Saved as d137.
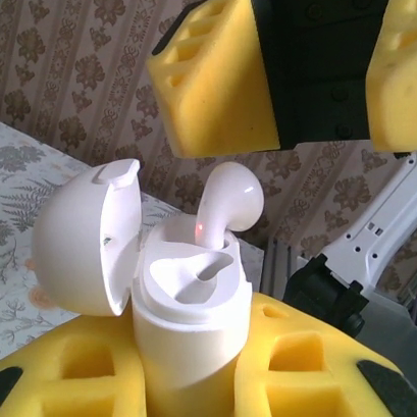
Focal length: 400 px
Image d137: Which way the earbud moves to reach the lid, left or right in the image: left.
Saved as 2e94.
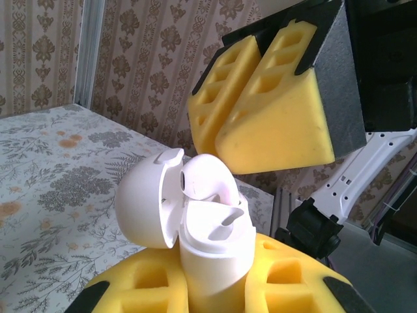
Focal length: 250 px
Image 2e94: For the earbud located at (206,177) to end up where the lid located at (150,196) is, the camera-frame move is 1.3 cm to the left, 0.2 cm down and 2.3 cm back.
